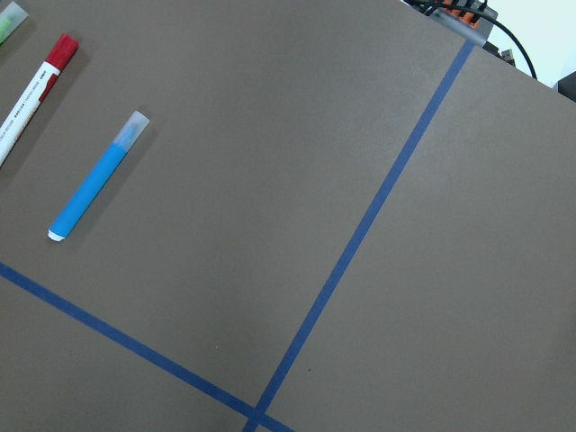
Tell me the distance between the spot at pixel column 118, row 168 and the spot at pixel column 302, row 118.
A. 33.6 cm
B. 65.0 cm
C. 17.4 cm

C. 17.4 cm

What depth would a depth sensor at the camera report for the spot at pixel column 420, row 333?
A. 8.3 cm
B. 17.6 cm
C. 37.7 cm

C. 37.7 cm

How far does the spot at pixel column 302, row 118 lie from the point of view of this shot?
A. 38.6 cm
B. 19.5 cm

A. 38.6 cm

Please tell me the depth of the spot at pixel column 160, row 245 as seen from the camera.
A. 20.0 cm
B. 69.0 cm
C. 37.2 cm
D. 128.1 cm

C. 37.2 cm

